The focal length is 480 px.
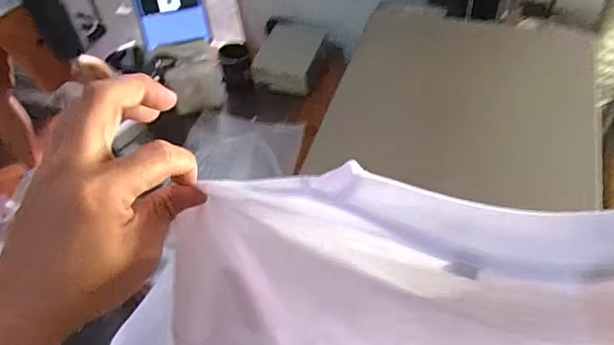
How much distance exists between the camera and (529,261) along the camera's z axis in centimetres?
22.9

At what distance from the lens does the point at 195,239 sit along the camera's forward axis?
32.6 centimetres

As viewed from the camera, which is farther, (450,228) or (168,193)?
(168,193)

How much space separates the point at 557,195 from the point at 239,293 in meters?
0.479

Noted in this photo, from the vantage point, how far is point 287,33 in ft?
4.119

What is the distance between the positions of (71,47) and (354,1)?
707 mm

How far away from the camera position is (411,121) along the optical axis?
0.725 meters

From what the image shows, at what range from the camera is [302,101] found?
119.7 cm

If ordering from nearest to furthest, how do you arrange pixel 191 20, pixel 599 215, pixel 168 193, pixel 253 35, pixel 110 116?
pixel 599 215
pixel 110 116
pixel 168 193
pixel 191 20
pixel 253 35

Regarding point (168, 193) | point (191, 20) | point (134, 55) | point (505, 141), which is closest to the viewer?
point (168, 193)

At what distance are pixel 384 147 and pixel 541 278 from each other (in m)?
0.510

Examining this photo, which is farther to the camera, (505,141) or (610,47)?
(610,47)

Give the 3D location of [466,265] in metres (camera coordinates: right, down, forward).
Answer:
(0.080, 0.046, 0.240)

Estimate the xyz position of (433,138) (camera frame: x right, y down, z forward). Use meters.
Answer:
(0.190, -0.052, 0.716)

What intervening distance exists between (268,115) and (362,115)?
0.514 metres

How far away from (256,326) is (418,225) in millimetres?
218

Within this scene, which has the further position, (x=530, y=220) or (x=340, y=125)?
(x=340, y=125)

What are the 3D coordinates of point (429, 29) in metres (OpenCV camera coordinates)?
(0.183, -0.215, 0.719)

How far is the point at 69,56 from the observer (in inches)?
46.73

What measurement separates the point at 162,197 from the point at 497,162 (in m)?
0.534

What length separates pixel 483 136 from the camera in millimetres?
692

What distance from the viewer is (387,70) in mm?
733

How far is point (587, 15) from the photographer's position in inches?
38.07
